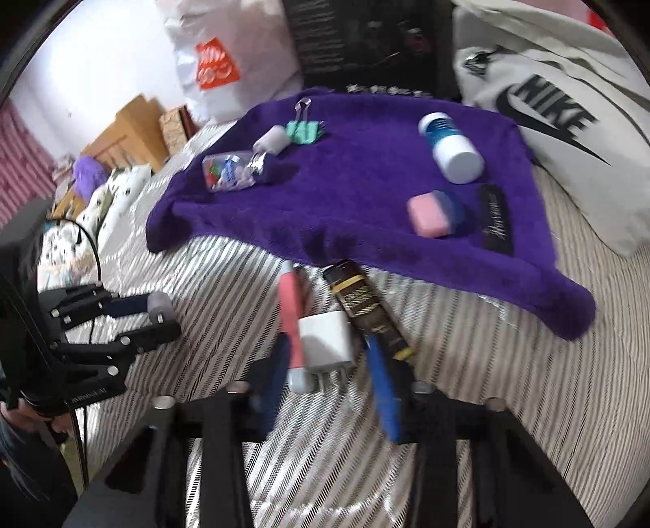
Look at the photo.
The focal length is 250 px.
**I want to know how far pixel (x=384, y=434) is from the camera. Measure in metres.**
around 0.118 metres

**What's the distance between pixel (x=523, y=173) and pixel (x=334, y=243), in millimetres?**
around 168 millimetres

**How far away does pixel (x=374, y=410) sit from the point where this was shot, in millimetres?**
around 126 millimetres

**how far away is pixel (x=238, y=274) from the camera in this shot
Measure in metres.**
around 0.192 metres

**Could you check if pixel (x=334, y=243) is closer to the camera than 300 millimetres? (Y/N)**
Y

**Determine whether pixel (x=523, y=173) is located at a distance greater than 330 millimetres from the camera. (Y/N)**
N

